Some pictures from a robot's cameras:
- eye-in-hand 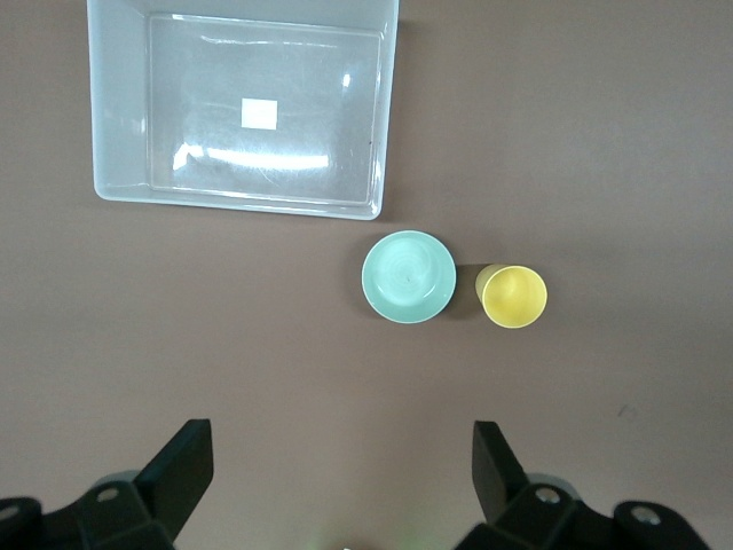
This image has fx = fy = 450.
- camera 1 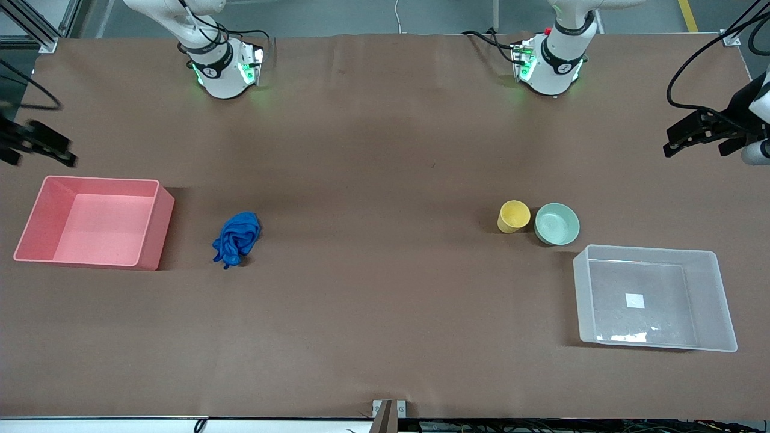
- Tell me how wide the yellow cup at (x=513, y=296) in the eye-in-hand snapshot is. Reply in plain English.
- 86 millimetres, roughly.
